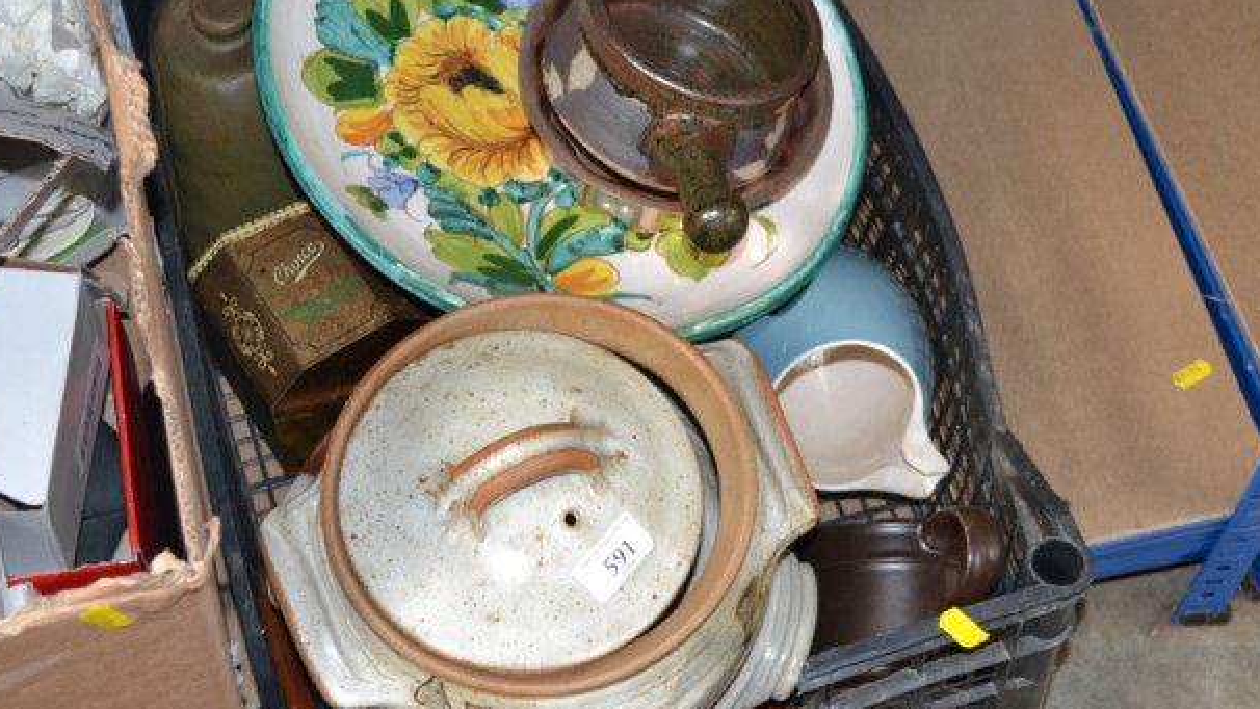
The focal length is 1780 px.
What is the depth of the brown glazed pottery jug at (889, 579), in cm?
110.1
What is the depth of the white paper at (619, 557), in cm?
90.0
